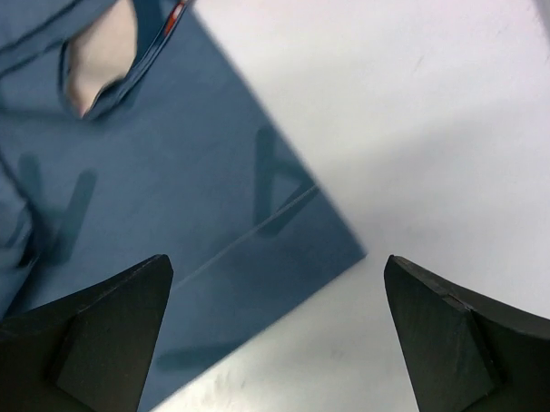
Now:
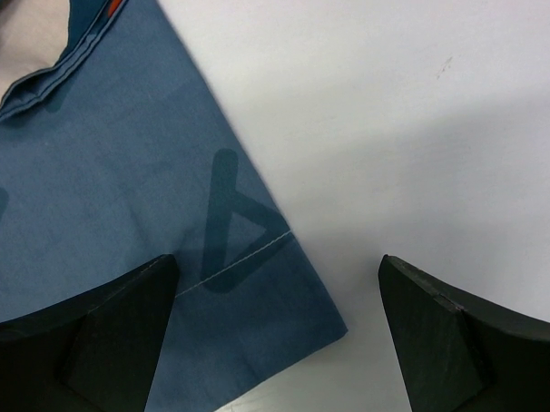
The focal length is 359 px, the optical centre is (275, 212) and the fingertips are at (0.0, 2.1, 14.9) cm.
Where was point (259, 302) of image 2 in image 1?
[298, 241]
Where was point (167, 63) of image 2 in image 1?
[212, 67]
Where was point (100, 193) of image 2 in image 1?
[169, 167]
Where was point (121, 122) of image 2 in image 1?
[182, 112]
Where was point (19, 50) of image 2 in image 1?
[98, 63]
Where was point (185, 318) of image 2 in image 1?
[242, 259]
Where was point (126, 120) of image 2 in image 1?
[186, 111]
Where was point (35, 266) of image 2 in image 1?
[123, 228]
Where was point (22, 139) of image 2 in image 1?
[106, 131]
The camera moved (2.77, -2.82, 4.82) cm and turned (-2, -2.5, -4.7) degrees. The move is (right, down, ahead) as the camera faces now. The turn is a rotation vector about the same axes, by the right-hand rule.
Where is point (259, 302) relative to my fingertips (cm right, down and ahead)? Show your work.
In image 1: (298, 241)
Lens distortion: small
With the camera's turn undone = (298, 241) rotated by (2, 2.5, 4.7) degrees = (312, 231)
Disparity in y = 231 - 302 = -71 px
Pixels from centre = 231 - 212 = 19 px
Depth = (focal length × move down - pixels from centre × move ahead) / disparity = (359 × (-2.82) - 19 × 4.82) / (-71) = (-1012.38 - 91.58) / (-71) = -1103.96 / (-71) = 15.5 cm
Right of the camera = (x - centre x) × depth / focal length = (259 - 275) × 15.5 / 359 = -0.7 cm
Down from the camera = (y - centre y) × depth / focal length = (302 - 212) × 15.5 / 359 = 3.9 cm
From the fingertips = (right, down, depth) - fingertips = (-0.7, 3.9, 15.5) - (0.0, 2.1, 14.9) = (-0.7, 1.8, 0.6) cm
Would the fingertips close on that exact spot? maybe
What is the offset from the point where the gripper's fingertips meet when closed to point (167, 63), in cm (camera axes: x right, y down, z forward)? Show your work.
In image 1: (212, 67)
Lens distortion: small
With the camera's turn undone = (212, 67) rotated by (2, 2.5, 4.7) degrees = (240, 49)
Disparity in x = 240 - 167 = 73 px
Pixels from centre = 240 - 275 = -35 px
Depth = (focal length × move right - pixels from centre × move ahead) / disparity = (359 × 2.77 - (-35) × 4.82) / 73 = (994.43 - (-168.7)) / 73 = 1163.13 / 73 = 15.9 cm
Right of the camera = (x - centre x) × depth / focal length = (167 - 275) × 15.9 / 359 = -4.8 cm
Down from the camera = (y - centre y) × depth / focal length = (63 - 212) × 15.9 / 359 = -6.6 cm
From the fingertips = (right, down, depth) - fingertips = (-4.8, -6.6, 15.9) - (0.0, 2.1, 14.9) = (-4.8, -8.7, 1.0) cm
Would the fingertips close on that exact spot? no
